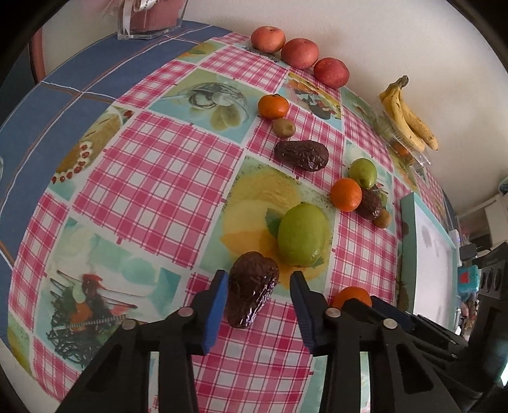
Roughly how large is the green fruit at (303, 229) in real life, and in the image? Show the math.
Real size ≈ 5.0 cm
Edges: (294, 266), (310, 204)
Apparent size = √((310 - 294)² + (266 - 204)²) = 64 px
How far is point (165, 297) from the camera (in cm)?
12.1
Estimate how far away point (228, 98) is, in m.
0.20
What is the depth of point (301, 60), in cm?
28.0
